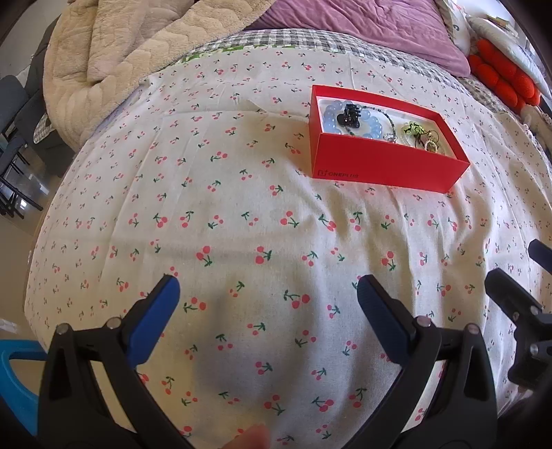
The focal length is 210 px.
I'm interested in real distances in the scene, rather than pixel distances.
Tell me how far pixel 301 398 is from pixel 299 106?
313mm

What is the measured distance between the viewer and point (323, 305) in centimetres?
14.5

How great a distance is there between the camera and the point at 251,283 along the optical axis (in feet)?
0.505

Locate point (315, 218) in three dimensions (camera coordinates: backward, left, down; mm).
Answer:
(-180, -42, 1)

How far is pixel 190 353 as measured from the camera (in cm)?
12.8

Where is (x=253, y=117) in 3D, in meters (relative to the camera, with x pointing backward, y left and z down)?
(-0.244, 0.017, -0.125)

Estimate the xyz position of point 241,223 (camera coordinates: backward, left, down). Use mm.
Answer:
(-178, 21, 5)

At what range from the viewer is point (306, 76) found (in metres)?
0.301

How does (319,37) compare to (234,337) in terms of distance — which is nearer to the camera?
(234,337)

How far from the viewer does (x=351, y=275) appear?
0.514 feet

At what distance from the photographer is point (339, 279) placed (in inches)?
6.10

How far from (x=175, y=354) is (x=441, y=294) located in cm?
23.5

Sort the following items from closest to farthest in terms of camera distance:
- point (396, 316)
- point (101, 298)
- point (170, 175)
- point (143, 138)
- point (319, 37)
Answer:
1. point (396, 316)
2. point (101, 298)
3. point (170, 175)
4. point (143, 138)
5. point (319, 37)

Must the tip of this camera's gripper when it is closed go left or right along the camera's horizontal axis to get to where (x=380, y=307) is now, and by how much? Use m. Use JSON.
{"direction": "right", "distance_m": 0.052}

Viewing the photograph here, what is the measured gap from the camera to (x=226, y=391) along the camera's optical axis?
0.364 ft

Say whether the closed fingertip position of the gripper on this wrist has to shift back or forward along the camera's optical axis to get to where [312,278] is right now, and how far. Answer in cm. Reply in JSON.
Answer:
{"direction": "forward", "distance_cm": 2.5}

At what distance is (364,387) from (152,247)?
8.35 inches

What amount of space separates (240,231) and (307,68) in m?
0.315

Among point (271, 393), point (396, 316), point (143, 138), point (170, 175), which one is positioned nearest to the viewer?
point (396, 316)

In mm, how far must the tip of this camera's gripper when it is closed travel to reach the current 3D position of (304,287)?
40

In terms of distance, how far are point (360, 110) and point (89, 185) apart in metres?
0.376

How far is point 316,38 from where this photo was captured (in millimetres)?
322

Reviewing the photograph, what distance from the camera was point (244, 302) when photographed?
14.7cm

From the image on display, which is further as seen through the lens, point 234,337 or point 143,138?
point 143,138

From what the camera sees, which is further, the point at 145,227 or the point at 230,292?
the point at 145,227

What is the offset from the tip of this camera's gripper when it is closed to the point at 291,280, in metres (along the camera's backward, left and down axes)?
(-0.024, -0.019, 0.012)

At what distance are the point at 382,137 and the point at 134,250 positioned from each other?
10.54 inches
